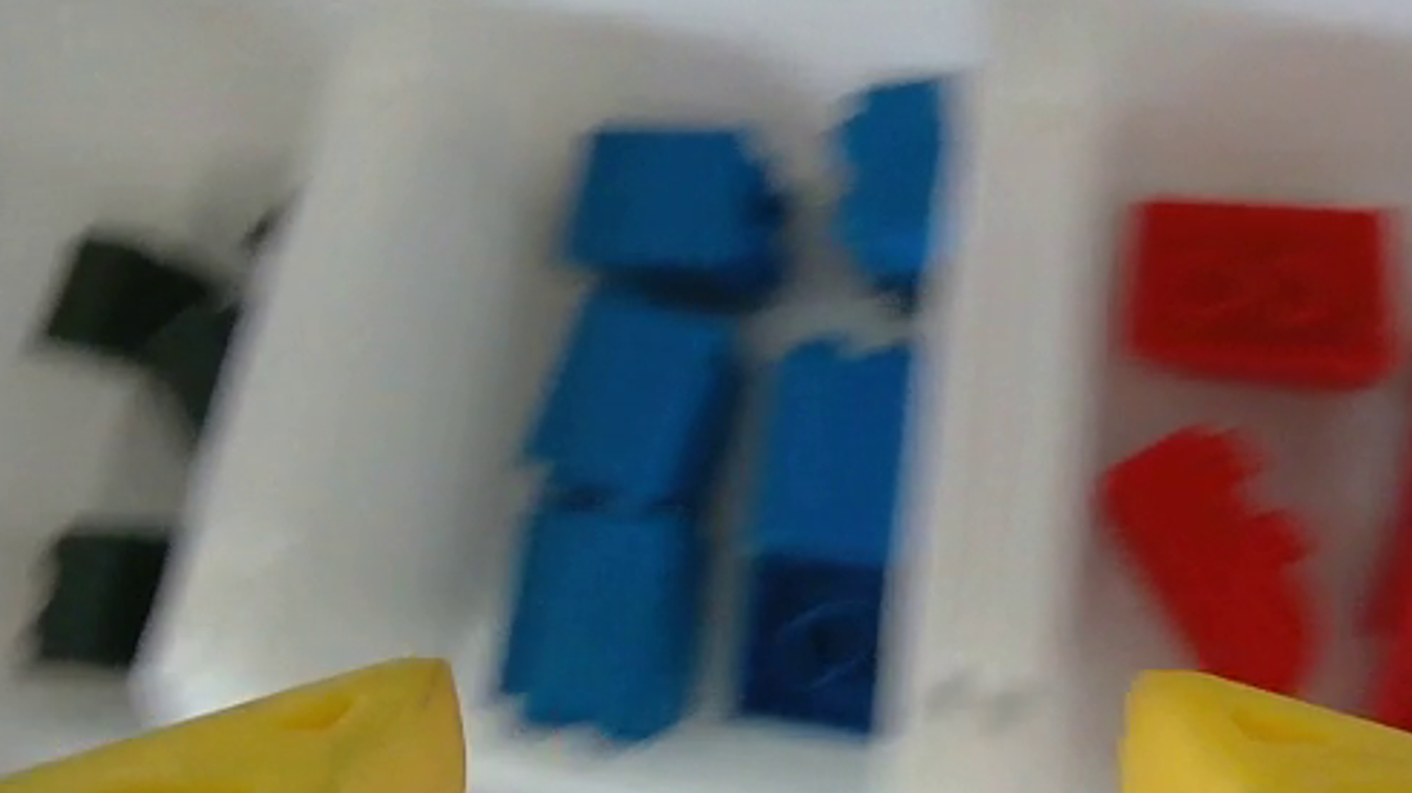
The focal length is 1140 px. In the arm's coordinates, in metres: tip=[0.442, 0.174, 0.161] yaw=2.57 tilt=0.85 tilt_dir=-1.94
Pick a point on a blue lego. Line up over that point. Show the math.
Blue lego: at (680, 208)
Where the gripper would land: (904, 740)
Gap right in the picture ≈ -0.049 m
Gap up in the picture ≈ 0.105 m
Picture right, in the arm's axes = (cos(yaw), sin(yaw)) = (cos(2.57), sin(2.57)) = (-0.841, 0.541)
Picture up, in the arm's axes = (-sin(yaw), cos(yaw)) = (-0.541, -0.841)
Move = gap right * picture right + gap up * picture up = -0.049 * (-0.841, 0.541) + 0.105 * (-0.541, -0.841) = (-0.016, -0.115) m
New position = tip + move = (0.442, 0.174) + (-0.016, -0.115) = (0.426, 0.059) m
Length of the move = sqrt((-0.016)^2 + (-0.115)^2) = 0.116 m
Lined up to begin with (within 0.02 m)? 0.116 >= 0.02, so no
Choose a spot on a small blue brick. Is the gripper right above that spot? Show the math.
Small blue brick: at (634, 420)
Where the gripper would land: (904, 740)
Gap right in the picture ≈ -0.057 m
Gap up in the picture ≈ 0.059 m
Picture right, in the arm's axes = (cos(yaw), sin(yaw)) = (cos(2.57), sin(2.57)) = (-0.841, 0.541)
Picture up, in the arm's axes = (-sin(yaw), cos(yaw)) = (-0.541, -0.841)
Move = gap right * picture right + gap up * picture up = -0.057 * (-0.841, 0.541) + 0.059 * (-0.541, -0.841) = (0.016, -0.080) m
New position = tip + move = (0.442, 0.174) + (0.016, -0.080) = (0.458, 0.094) m
Length of the move = sqrt(0.016^2 + (-0.080)^2) = 0.082 m
Lined up (within 0.02 m)? 0.082 >= 0.02, so no
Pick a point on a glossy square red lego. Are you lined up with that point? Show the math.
Glossy square red lego: at (1249, 291)
Where the gripper would land: (904, 740)
Gap right in the picture ≈ 0.062 m
Gap up in the picture ≈ 0.081 m
Picture right, in the arm's axes = (cos(yaw), sin(yaw)) = (cos(2.57), sin(2.57)) = (-0.841, 0.541)
Picture up, in the arm's axes = (-sin(yaw), cos(yaw)) = (-0.541, -0.841)
Move = gap right * picture right + gap up * picture up = 0.062 * (-0.841, 0.541) + 0.081 * (-0.541, -0.841) = (-0.096, -0.035) m
New position = tip + move = (0.442, 0.174) + (-0.096, -0.035) = (0.346, 0.139) m
Length of the move = sqrt((-0.096)^2 + (-0.035)^2) = 0.102 m
Lined up (within 0.02 m)? 0.102 >= 0.02, so no
